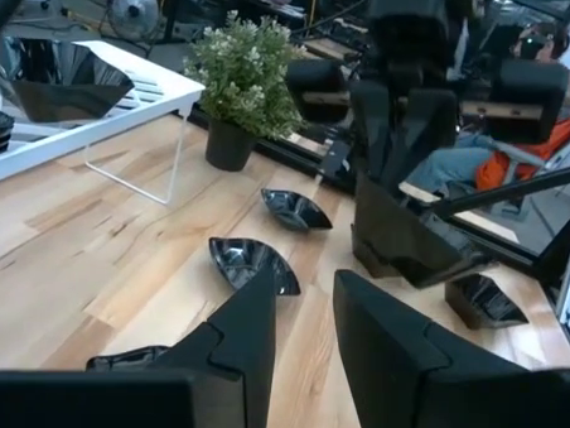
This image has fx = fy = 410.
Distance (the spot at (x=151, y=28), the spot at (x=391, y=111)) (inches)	156
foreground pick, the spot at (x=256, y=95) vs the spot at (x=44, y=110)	spot at (x=44, y=110)
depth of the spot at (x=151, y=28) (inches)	145
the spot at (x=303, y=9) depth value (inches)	138
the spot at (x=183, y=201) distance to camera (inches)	21
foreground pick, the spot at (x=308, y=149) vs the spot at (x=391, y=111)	spot at (x=391, y=111)
